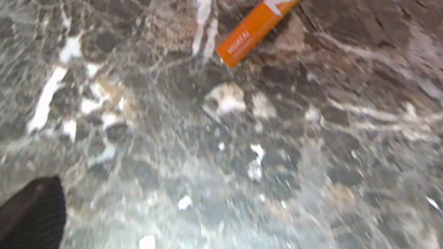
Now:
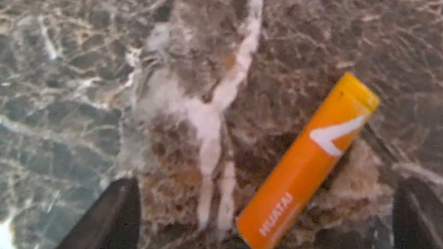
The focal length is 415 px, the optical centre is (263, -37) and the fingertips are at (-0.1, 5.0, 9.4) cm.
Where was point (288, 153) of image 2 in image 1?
[250, 14]
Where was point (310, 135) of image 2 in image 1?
[264, 2]
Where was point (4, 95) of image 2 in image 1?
out of view
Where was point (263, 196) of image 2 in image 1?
[232, 37]
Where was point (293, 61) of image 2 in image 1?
out of view
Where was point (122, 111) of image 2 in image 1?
out of view
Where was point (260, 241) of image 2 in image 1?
[227, 56]
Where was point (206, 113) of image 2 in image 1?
out of view
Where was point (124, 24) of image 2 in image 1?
out of view
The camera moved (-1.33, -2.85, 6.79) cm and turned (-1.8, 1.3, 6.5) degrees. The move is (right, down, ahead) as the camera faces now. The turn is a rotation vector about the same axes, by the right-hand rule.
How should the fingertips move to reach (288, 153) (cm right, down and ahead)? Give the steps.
Match in image 1: (250, 14)
Lens distortion: small
Corrected for the turn = (250, 14) rotated by (1.8, -1.3, -6.5) degrees = (246, 3)
Disparity in y = 3 − 153 = -150 px
Pixels from centre = 3 − (-37) = 40 px
Depth = (focal length × move down − pixels from centre × move ahead) / disparity = (415 × (-2.85) − 40 × 6.79) / (-150) = (-1182.75 − 271.6) / (-150) = -1454.35 / (-150) = 9.7 cm
Right of the camera ≈ 0.6 cm
Down from the camera ≈ 4.1 cm
Offset = (right, down, depth) − fingertips = (0.6, 4.1, 9.7) − (-0.1, 5.0, 9.4) = (0.7, -0.9, 0.3) cm
Is that point where the fingertips would close? maybe
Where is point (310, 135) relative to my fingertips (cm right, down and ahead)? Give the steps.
Match in image 1: (264, 2)
Lens distortion: small
Corrected for the turn = (264, 2) rotated by (1.8, -1.3, -6.5) degrees = (258, -11)
Disparity in y = -11 − 135 = -146 px
Pixels from centre = -11 − (-37) = 26 px
Depth = (focal length × move down − pixels from centre × move ahead) / disparity = (415 × (-2.85) − 26 × 6.79) / (-146) = (-1182.75 − 176.54) / (-146) = -1359.29 / (-146) = 9.3 cm
Right of the camera ≈ 1.0 cm
Down from the camera ≈ 3.6 cm
Offset = (right, down, depth) − fingertips = (1.0, 3.6, 9.3) − (-0.1, 5.0, 9.4) = (1.1, -1.4, -0.1) cm
Is that point where the fingertips would close? maybe
